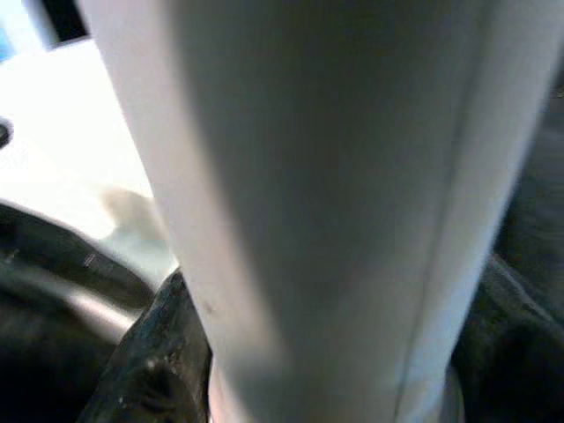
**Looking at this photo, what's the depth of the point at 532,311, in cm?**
5.7 cm

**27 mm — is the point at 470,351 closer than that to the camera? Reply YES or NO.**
NO

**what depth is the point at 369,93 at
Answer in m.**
0.041 m

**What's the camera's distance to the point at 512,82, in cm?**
4.4 cm

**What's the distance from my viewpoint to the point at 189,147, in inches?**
2.0 in

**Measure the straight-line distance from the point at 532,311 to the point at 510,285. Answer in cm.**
0.5 cm

